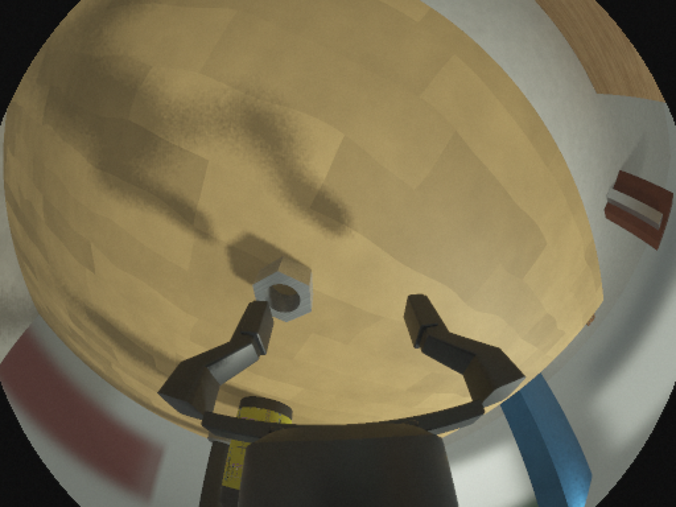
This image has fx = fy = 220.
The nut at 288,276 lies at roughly 0.115 m from the camera.
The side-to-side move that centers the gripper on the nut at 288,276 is 0.026 m to the left.
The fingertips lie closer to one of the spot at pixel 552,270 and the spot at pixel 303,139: the spot at pixel 303,139.
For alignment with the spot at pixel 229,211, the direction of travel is left.
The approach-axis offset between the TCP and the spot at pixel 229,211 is 0.035 m.
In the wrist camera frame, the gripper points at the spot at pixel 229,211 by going up.
